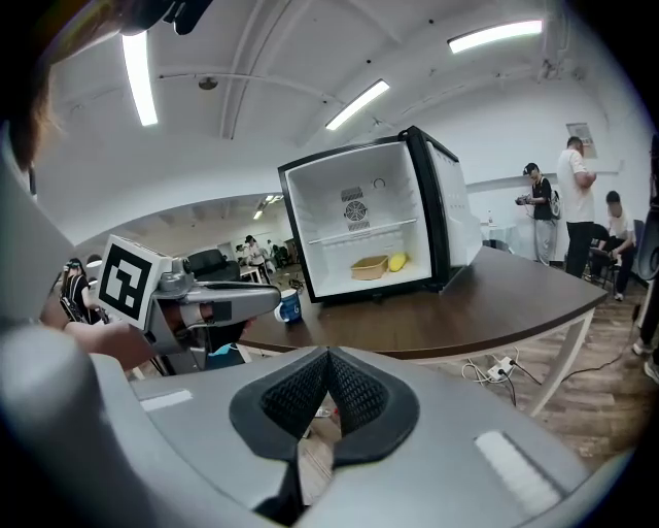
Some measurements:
Q1. Check if the surface at <287, 151> is closer to camera than the container at pixel <370, 268>.
(A) Yes
(B) No
A1. B

Q2. How far does the camera sit from the surface at <363, 293>?
(A) 77 cm
(B) 31 cm
(C) 49 cm
A2. C

Q3. Of the surface at <281, 230> and the surface at <380, 299>, which one is farther from the camera?
(A) the surface at <380, 299>
(B) the surface at <281, 230>
A3. B

